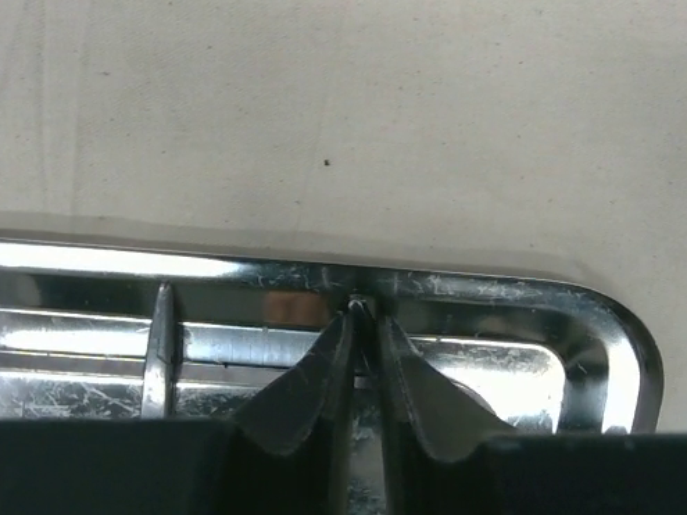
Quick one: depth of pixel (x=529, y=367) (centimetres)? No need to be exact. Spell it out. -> Fifteen centimetres.
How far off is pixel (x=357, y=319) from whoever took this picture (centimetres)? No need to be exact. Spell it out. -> Fourteen centimetres.
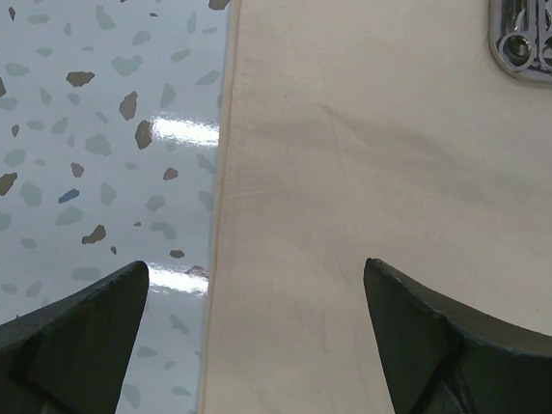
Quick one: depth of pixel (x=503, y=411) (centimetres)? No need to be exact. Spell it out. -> Six centimetres.
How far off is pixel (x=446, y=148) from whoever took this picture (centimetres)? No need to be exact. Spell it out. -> Twenty-seven centimetres.
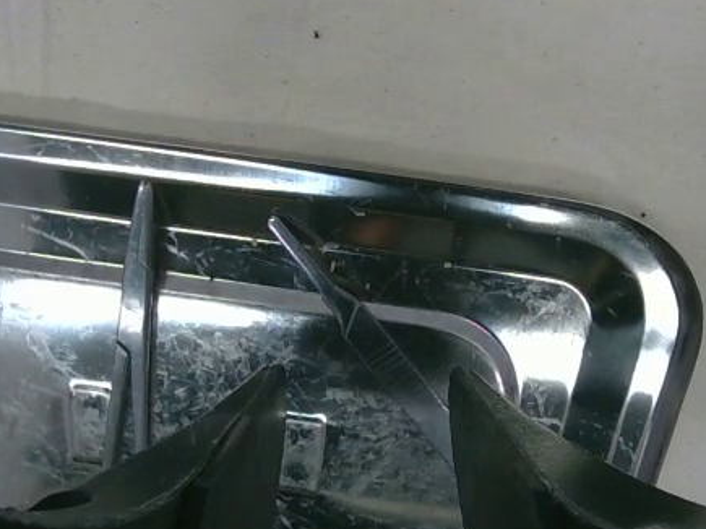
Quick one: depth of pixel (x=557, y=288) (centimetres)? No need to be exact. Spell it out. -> Sixteen centimetres.
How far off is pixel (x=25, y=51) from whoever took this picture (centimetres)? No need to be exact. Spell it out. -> Fifteen centimetres.
